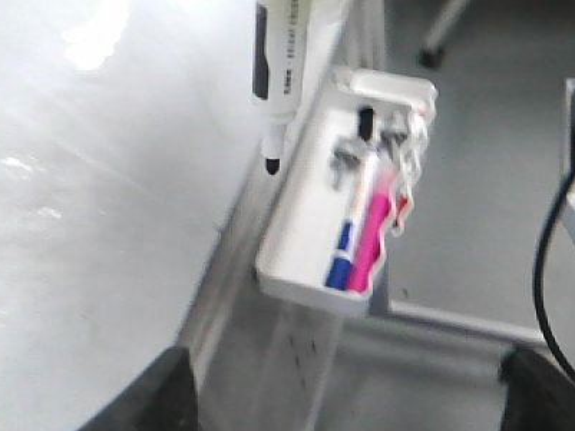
Do you see a small white tray anywhere? True or false?
True.
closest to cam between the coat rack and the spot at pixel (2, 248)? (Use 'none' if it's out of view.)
none
Point to a marker, then give the depth in m. (Use 'none' if it's out of view.)
(277, 26), 0.211 meters
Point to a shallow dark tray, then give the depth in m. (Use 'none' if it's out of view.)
none
What's the camera depth reading for the spot at pixel (17, 133)? (Unit: m) Leave out the unit.
0.287
